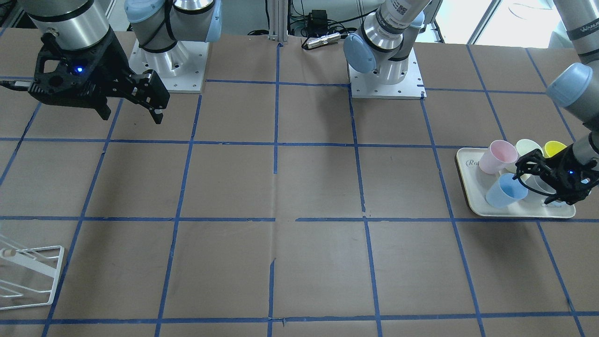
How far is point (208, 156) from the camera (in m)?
0.94
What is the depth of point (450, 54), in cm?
121.0
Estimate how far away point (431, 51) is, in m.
1.21
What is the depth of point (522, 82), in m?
1.15
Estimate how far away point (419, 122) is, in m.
1.04
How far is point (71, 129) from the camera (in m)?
0.95
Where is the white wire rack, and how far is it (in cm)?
(47, 260), 76.8 cm
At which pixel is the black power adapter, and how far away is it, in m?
(317, 18), 2.268 m
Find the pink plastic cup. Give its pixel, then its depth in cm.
(500, 154), 93.5 cm
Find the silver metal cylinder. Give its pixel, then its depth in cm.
(323, 40), 117.8 cm
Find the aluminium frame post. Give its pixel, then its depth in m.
(278, 31), 1.158 m
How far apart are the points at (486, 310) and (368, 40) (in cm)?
72.6
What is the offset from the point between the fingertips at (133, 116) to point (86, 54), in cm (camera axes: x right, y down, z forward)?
1.9, -5.3, -15.2
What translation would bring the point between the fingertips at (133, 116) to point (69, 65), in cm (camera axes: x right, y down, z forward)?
1.0, -3.4, -17.0
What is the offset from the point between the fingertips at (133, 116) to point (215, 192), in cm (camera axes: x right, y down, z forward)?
5.7, 15.1, 32.2
